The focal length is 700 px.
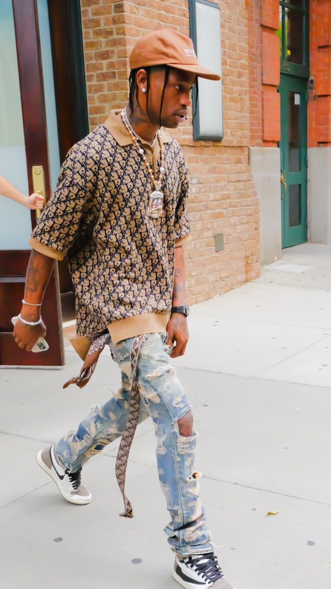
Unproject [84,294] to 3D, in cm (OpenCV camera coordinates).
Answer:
(-30, 0, 257)

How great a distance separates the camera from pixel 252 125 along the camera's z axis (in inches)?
349

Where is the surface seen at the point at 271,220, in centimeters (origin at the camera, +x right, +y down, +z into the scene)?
(143, -99, 942)

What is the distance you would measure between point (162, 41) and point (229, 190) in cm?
564

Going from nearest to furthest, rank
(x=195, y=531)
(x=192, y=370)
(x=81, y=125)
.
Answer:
(x=195, y=531) < (x=192, y=370) < (x=81, y=125)

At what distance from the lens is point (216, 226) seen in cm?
773

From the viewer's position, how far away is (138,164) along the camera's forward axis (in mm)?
2478

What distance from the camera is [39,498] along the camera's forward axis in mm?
3236

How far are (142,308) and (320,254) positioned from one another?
8.41m

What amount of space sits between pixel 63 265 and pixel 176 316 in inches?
162

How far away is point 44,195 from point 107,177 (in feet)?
9.20

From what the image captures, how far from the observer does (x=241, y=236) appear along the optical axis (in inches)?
323

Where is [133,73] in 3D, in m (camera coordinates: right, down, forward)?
(-0.11, -0.79, 2.50)

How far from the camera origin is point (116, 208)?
2457 millimetres

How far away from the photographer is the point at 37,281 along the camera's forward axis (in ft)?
8.34

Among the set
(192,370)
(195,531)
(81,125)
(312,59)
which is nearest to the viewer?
(195,531)

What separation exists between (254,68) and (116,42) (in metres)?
3.06

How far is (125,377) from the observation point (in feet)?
8.83

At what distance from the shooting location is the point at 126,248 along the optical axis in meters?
2.47

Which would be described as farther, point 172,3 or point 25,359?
point 172,3

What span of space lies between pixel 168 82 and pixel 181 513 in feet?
4.86

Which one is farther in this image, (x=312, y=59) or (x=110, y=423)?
(x=312, y=59)
